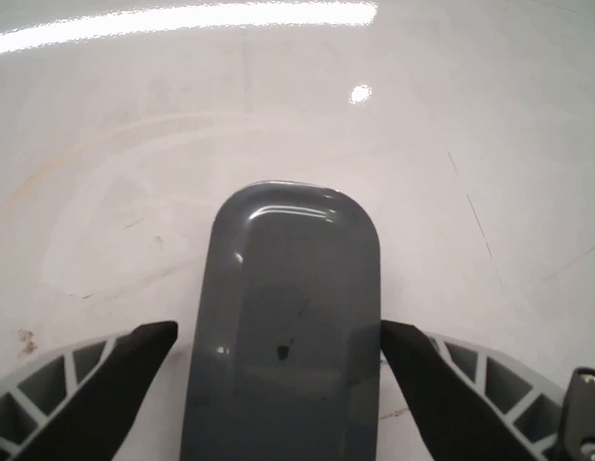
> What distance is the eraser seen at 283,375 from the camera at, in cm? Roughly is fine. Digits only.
10
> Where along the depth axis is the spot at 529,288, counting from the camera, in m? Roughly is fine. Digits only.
0.16
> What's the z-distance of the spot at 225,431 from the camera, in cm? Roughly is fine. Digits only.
9
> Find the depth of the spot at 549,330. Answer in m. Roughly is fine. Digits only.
0.15
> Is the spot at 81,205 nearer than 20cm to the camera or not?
Yes
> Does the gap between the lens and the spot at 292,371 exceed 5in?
No
